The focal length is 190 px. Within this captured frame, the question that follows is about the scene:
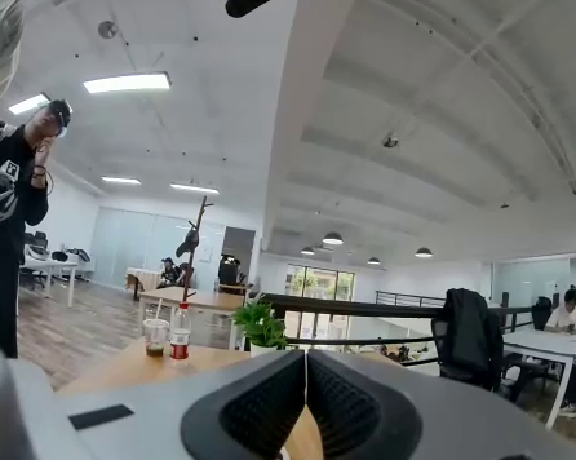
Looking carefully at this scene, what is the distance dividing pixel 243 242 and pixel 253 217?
0.73 m

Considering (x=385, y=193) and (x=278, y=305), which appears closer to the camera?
(x=278, y=305)

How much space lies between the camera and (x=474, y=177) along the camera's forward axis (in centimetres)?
291.5

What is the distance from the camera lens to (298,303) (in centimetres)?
94.2

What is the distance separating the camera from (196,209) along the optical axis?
5.20 meters

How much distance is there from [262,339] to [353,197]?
444.5 centimetres

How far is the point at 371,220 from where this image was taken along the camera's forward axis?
5551 mm

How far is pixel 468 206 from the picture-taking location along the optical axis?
3867mm

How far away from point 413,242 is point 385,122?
4.67 meters

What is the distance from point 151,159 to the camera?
458.3 centimetres

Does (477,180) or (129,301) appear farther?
(129,301)

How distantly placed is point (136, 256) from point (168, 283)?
67.22 inches

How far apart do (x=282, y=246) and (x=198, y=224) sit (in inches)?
197.52

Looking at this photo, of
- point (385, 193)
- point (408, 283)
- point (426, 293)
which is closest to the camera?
point (385, 193)

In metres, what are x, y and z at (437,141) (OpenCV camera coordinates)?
(2.308, -1.479, 2.519)

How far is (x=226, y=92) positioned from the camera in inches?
101.97

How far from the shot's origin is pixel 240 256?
522.0 centimetres

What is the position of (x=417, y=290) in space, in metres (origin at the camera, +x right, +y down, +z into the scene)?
(4.251, 1.895, 5.412)

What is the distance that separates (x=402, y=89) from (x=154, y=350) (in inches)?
122.60

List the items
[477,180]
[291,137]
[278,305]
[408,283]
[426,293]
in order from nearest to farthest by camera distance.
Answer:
[278,305], [291,137], [477,180], [426,293], [408,283]

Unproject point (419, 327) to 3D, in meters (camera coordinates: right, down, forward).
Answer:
(3.610, 2.630, 4.288)

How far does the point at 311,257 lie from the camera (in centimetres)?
655.5

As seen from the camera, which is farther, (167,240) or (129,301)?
(167,240)
